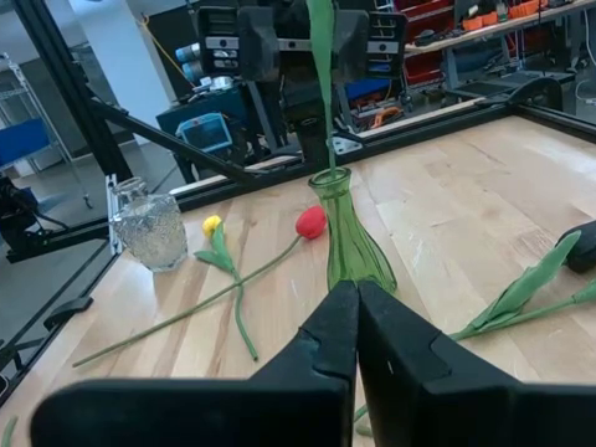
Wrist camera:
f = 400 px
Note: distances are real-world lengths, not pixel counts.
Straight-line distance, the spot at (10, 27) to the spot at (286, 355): 5360 mm.
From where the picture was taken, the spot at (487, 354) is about 273 mm away.
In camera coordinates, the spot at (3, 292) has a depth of 3086 mm.
